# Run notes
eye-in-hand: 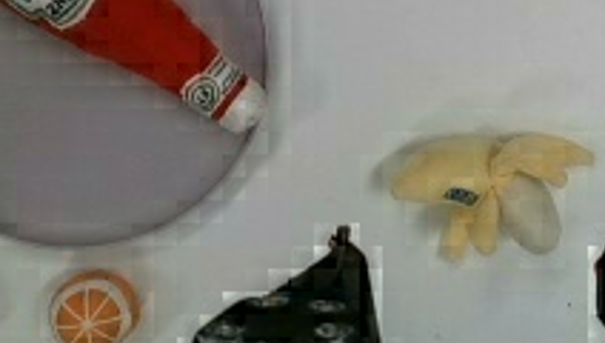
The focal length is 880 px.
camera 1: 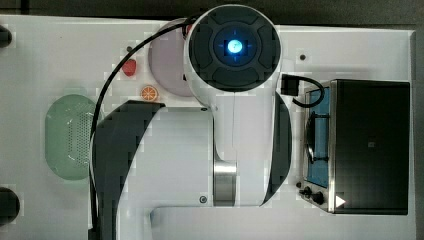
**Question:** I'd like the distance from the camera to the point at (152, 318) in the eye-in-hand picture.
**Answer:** 58.6 cm

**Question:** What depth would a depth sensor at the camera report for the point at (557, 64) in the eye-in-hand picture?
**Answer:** 56.8 cm

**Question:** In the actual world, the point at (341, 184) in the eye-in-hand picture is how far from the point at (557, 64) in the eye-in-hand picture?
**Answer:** 16.1 cm

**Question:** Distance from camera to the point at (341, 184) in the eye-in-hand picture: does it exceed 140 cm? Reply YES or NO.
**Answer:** NO

